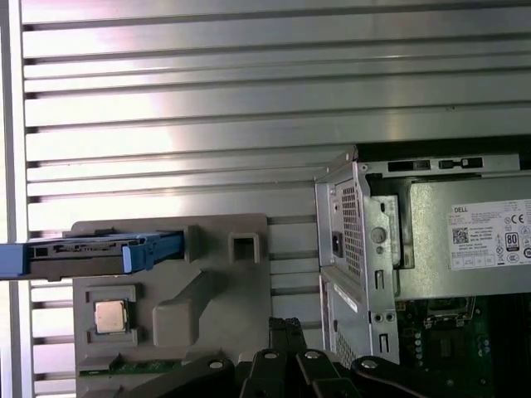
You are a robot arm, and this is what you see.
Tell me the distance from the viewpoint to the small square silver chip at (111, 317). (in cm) ~34.3 centimeters
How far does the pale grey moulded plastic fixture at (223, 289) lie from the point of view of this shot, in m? ~0.360 meters
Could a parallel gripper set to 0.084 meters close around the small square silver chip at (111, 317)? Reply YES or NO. YES
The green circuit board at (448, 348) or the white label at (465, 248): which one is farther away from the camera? The green circuit board
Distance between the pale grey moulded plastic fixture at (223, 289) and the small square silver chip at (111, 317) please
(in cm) ~12.0 centimeters
